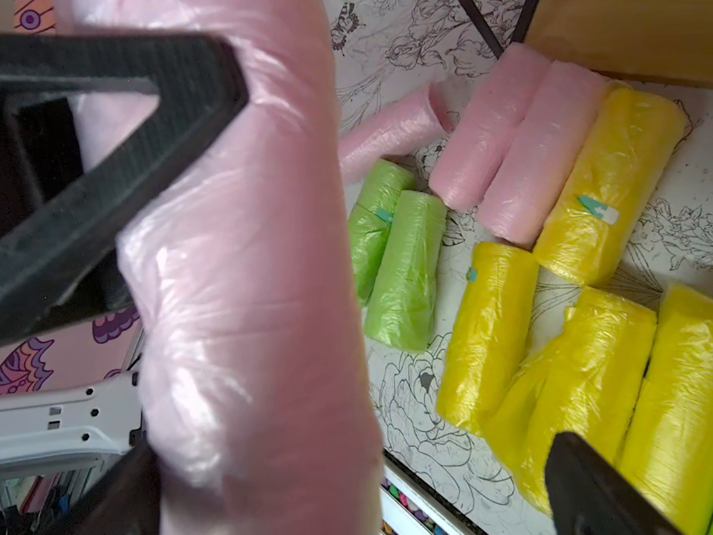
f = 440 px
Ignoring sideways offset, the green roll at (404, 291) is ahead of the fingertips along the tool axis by 26.0 centimeters.
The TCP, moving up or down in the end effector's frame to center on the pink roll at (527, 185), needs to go 5.4 centimeters down.
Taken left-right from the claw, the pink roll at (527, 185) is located 13.4 centimeters to the right.
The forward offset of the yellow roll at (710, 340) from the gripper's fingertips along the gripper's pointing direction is 13.9 centimeters.
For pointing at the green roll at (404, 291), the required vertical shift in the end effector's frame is down.
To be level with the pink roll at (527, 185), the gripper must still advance 26.3 centimeters.
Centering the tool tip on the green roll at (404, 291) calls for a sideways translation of 4.0 centimeters to the right.
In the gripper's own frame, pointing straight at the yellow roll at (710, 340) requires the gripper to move down.
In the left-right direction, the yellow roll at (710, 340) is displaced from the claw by 20.7 centimeters to the right.
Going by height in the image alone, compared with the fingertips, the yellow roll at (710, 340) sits higher.
